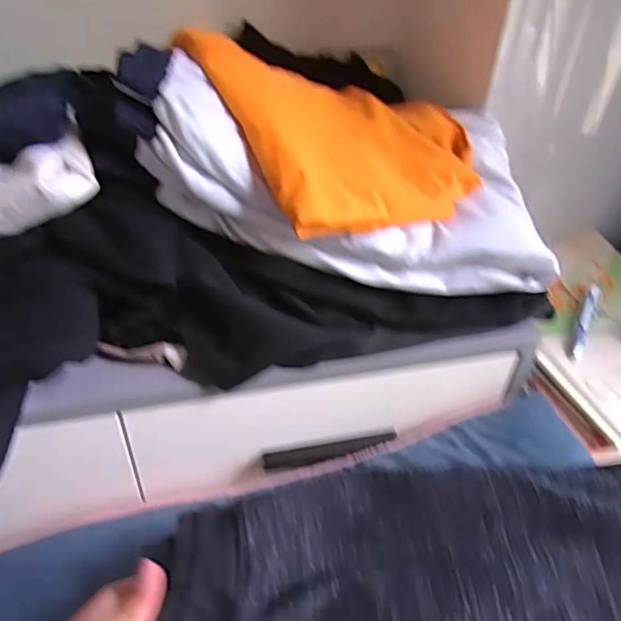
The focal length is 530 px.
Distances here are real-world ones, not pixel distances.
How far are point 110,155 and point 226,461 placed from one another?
30.6 cm

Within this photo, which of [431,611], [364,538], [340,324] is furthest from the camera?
[340,324]

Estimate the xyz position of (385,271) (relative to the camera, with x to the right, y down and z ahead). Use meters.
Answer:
(0.070, -0.036, 0.498)

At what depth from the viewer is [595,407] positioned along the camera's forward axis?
0.513 meters

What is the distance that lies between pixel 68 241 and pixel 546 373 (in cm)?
46.6

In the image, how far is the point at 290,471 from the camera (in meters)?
0.532

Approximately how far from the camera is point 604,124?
0.677 metres

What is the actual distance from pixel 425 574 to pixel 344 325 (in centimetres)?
21.0

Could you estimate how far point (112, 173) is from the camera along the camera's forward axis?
1.465ft

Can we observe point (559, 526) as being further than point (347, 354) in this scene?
No

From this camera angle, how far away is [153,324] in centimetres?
44.8

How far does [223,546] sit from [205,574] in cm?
2.1

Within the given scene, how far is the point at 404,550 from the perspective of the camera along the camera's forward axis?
1.277ft

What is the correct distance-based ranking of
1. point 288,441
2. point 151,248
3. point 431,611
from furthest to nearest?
point 288,441 > point 151,248 > point 431,611

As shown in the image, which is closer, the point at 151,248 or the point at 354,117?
the point at 151,248

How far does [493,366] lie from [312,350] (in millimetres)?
200

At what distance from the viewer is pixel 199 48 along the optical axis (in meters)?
0.474

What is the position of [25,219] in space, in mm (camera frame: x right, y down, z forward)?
(-198, -64, 370)

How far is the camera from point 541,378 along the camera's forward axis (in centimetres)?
55.3

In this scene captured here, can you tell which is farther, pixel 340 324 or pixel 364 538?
pixel 340 324

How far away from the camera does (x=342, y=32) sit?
0.772 meters

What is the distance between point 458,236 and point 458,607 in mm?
307

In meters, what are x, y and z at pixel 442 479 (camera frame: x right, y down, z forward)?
(0.101, 0.129, 0.405)
